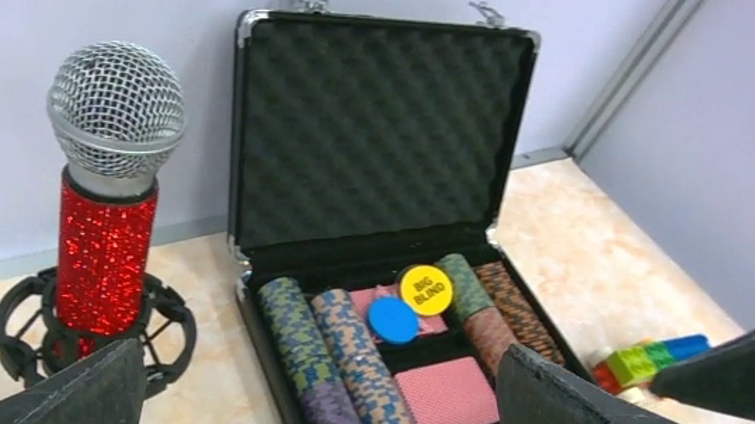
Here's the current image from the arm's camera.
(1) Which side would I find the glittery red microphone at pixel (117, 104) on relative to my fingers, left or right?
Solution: left
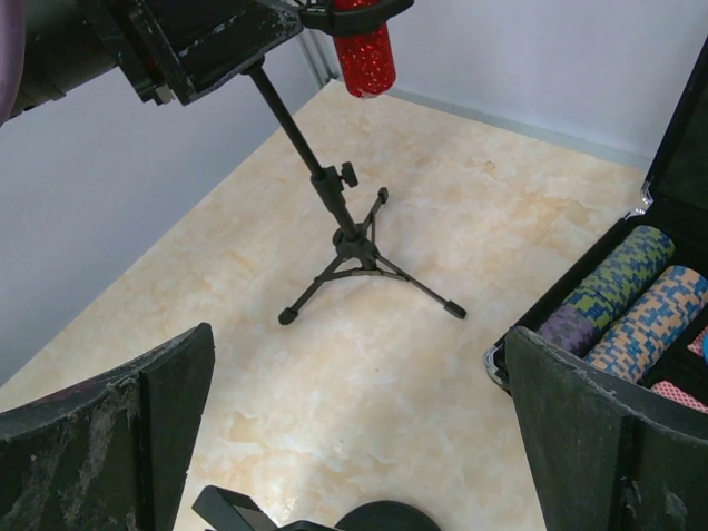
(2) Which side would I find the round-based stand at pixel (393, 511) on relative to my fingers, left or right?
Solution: right
